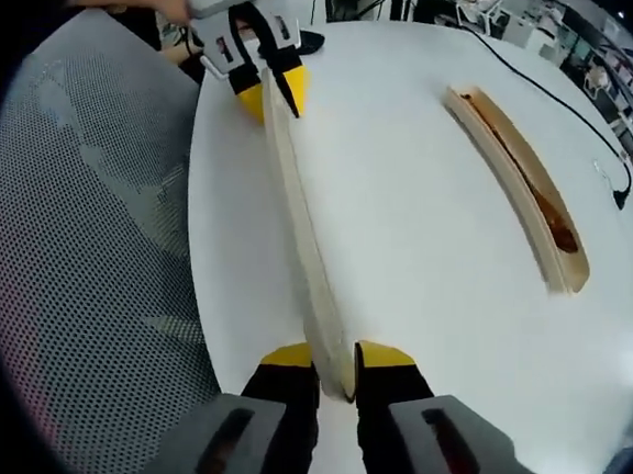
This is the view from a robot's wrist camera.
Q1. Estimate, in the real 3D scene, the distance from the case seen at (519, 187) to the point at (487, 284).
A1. 0.090 m

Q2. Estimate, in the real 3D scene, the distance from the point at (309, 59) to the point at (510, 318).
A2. 0.363 m

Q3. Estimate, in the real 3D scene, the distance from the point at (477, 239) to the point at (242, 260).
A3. 0.170 m

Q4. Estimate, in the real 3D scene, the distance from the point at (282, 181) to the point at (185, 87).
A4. 0.288 m

